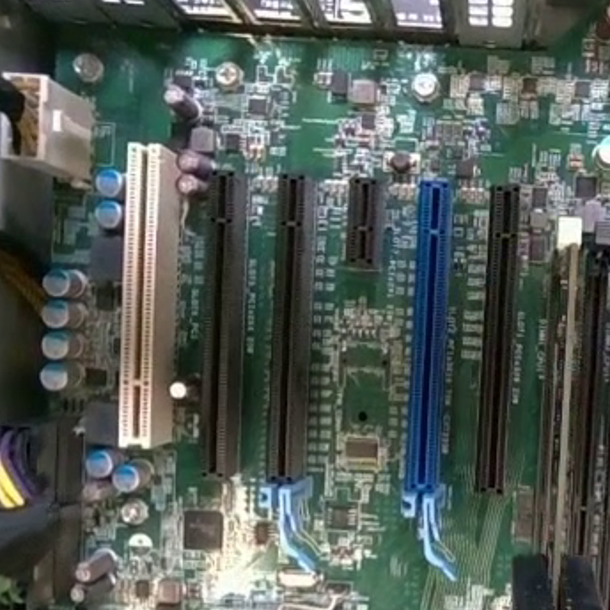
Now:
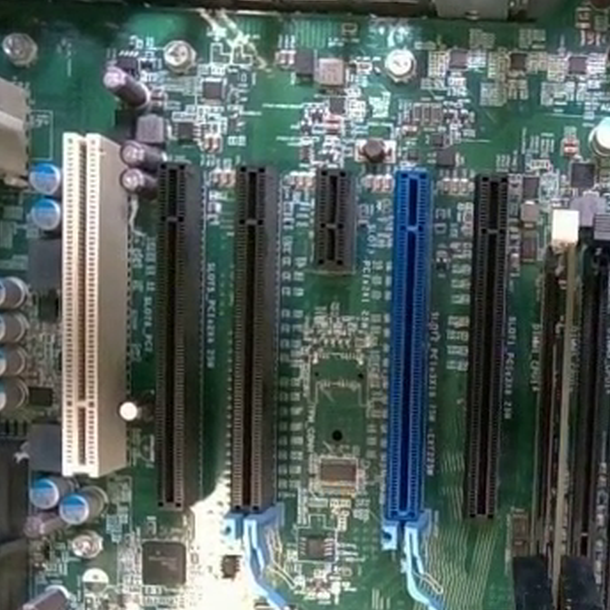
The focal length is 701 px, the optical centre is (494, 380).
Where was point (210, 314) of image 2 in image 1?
[250, 306]
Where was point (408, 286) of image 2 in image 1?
[430, 283]
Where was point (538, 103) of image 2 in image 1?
[547, 122]
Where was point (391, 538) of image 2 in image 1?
[410, 507]
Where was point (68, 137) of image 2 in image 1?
[132, 146]
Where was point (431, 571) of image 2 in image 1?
[445, 541]
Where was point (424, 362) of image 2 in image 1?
[442, 352]
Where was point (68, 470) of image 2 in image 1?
[123, 442]
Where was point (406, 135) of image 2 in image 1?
[430, 149]
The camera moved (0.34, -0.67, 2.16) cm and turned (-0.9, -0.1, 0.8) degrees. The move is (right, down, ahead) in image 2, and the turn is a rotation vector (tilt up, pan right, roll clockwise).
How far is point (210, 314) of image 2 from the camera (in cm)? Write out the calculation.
Match in image 1: (250, 306)
Lens distortion: small
With the camera's turn undone = (250, 306) rotated by (0.9, 0.1, -0.8) degrees = (250, 298)
Parallax in x = 250 - 210 = 40 px
Pixels from centre = 250 - 494 = -244 px
Depth = (focal length * move right - pixels from centre * move ahead) / parallax = (701 * 0.34 - (-244) * 2.16) / 40 = (238.34 - (-527.04)) / 40 = 765.38 / 40 = 19.1 cm
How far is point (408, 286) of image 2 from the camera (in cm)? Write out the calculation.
Match in image 1: (430, 283)
Lens distortion: small
With the camera's turn undone = (430, 283) rotated by (0.9, 0.1, -0.8) degrees = (430, 273)
Parallax in x = 430 - 408 = 22 px
Pixels from centre = 430 - 494 = -64 px
Depth = (focal length * move right - pixels from centre * move ahead) / parallax = (701 * 0.34 - (-64) * 2.16) / 22 = (238.34 - (-138.24)) / 22 = 376.58 / 22 = 17.1 cm
